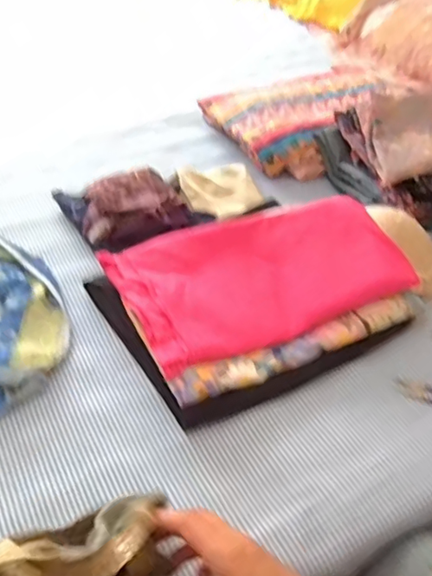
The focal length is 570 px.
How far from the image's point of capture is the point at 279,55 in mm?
1360

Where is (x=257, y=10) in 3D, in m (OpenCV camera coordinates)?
(0.111, -0.728, 1.514)

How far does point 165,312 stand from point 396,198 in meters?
0.375

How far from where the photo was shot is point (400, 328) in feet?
2.208

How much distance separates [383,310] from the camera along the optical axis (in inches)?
25.07

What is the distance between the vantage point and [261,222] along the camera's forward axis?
0.696m

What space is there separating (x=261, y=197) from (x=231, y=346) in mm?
309

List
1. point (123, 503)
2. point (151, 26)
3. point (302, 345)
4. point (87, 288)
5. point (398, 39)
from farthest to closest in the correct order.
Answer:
point (151, 26), point (398, 39), point (87, 288), point (302, 345), point (123, 503)

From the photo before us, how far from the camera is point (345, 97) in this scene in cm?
99.8

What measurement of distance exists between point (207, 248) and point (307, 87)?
49.2cm

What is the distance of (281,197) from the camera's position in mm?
891

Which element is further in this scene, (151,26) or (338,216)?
(151,26)

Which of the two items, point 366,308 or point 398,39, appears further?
point 398,39

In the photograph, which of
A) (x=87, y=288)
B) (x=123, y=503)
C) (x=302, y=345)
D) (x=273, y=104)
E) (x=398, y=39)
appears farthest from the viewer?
(x=398, y=39)

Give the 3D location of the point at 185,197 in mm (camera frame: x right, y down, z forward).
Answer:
(-43, -132, 833)

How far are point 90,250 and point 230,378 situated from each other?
280 millimetres

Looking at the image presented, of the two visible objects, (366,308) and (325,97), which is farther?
(325,97)

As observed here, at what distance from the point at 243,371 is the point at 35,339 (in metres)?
0.228

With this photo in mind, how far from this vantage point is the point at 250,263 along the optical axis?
66.9 centimetres

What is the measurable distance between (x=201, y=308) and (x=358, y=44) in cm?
94.6

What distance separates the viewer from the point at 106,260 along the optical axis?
2.205 feet

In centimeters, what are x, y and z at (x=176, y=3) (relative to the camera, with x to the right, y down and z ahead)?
(-11.1, -81.0, 165.4)

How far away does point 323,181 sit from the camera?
883 mm
